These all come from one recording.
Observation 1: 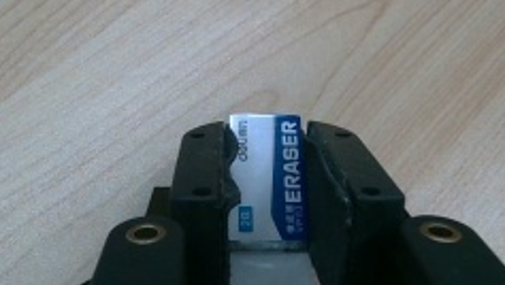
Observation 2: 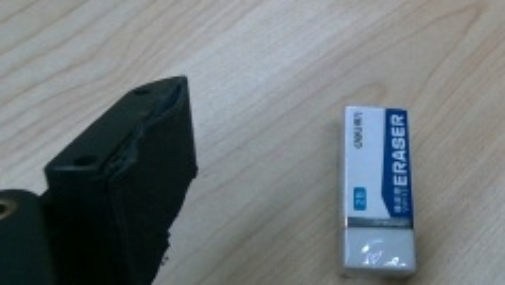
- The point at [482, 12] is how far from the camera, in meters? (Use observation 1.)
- 0.15 m.
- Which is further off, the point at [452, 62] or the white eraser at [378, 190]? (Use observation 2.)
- The point at [452, 62].
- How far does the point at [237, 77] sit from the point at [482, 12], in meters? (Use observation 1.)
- 0.08 m.
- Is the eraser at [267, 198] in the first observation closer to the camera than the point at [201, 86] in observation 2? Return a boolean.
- True
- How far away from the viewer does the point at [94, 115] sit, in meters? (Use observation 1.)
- 0.12 m.
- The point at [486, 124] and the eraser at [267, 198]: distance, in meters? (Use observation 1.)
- 0.07 m.
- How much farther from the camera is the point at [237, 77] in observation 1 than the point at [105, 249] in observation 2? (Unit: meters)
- 0.05 m.
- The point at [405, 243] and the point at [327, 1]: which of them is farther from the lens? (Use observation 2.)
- The point at [327, 1].
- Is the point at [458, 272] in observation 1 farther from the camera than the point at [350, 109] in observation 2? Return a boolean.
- False
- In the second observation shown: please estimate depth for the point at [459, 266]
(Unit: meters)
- 0.11 m.
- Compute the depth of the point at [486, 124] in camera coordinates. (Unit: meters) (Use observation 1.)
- 0.13 m.
